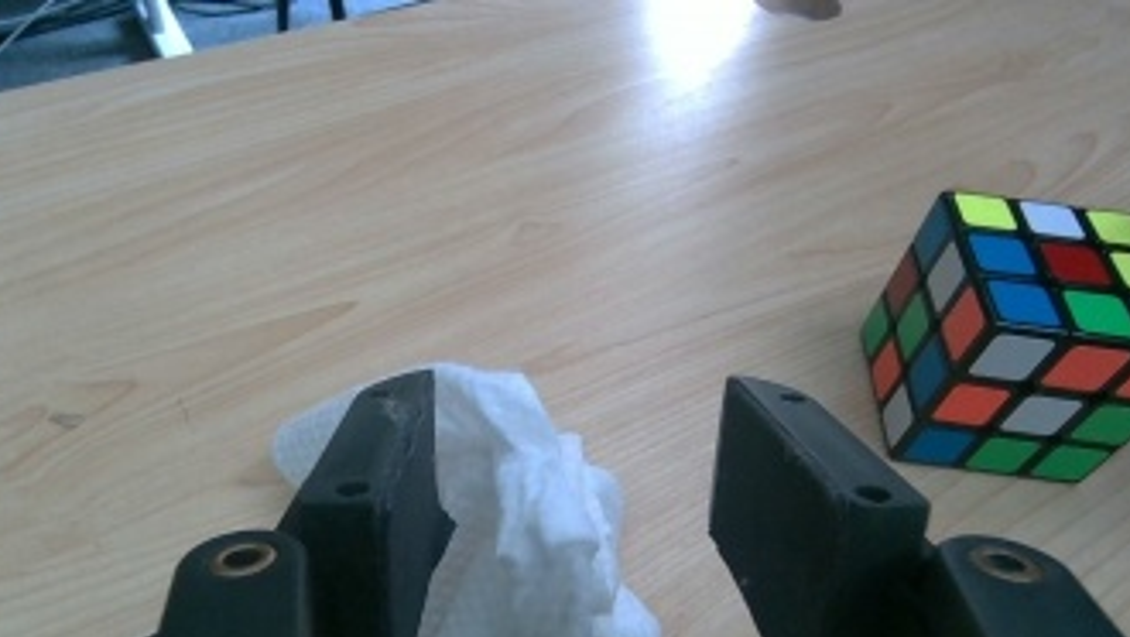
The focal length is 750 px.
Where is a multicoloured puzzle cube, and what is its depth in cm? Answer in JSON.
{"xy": [1042, 337], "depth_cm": 17.7}
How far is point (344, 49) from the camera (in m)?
0.360
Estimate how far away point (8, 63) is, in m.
1.480
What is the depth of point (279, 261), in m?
0.263
